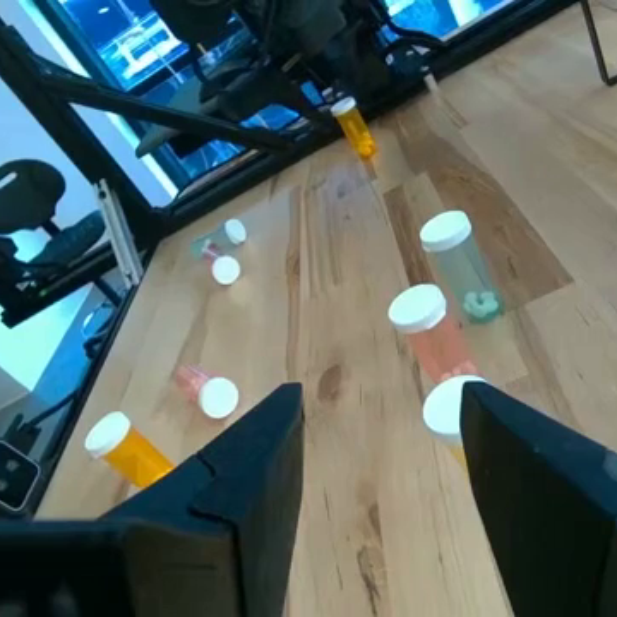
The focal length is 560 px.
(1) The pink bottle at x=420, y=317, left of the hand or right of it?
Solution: right
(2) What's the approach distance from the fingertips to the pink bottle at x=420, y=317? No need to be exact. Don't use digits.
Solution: thirteen centimetres
